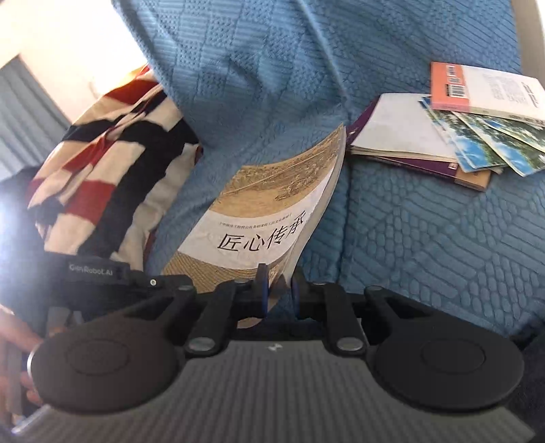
Prompt: How far back from the lens is the striped blanket near (102, 170), in cm?
Response: The camera sees the striped blanket near (102, 170) at a depth of 39.5 cm.

Prompt: Depth estimate for the spot at pixel (494, 256), please. [cm]
Response: Seen from the camera, the spot at pixel (494, 256) lies at a depth of 14.8 cm.

Prompt: Camera-wise, the spot at pixel (254, 104) or the blue sofa near (426, 239), which is closer?
Response: Measured from the camera, the closer of the spot at pixel (254, 104) and the blue sofa near (426, 239) is the blue sofa near (426, 239).

Prompt: What's the z-distance of the spot at pixel (466, 203) from the camera, in cm?
Response: The depth of the spot at pixel (466, 203) is 18.8 cm.

Prompt: In this picture, how far from the camera is the spot at pixel (339, 303), in cm?
Response: Measured from the camera, the spot at pixel (339, 303) is 7.9 cm away.

Prompt: Tell me if the spot at pixel (407, 29) is nearer to the camera than 50 cm. (Y/N)
Response: Y

Prompt: Looking at this photo, what's the depth of the spot at pixel (472, 231), in cm?
Response: The distance between the lens and the spot at pixel (472, 231) is 17.2 cm.

